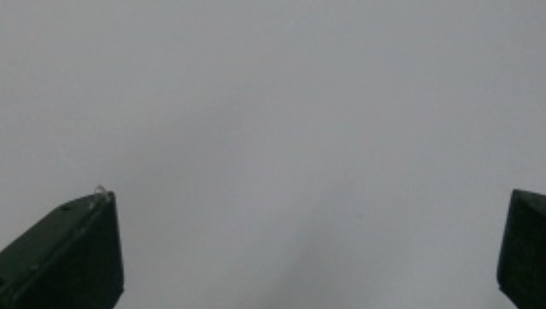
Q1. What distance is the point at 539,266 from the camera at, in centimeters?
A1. 8.4

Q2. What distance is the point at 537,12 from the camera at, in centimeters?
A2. 25.4

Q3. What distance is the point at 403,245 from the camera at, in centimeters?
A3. 17.5

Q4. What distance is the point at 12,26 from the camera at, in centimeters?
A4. 28.0

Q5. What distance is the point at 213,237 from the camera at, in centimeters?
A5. 18.3

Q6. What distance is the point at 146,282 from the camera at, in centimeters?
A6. 17.3

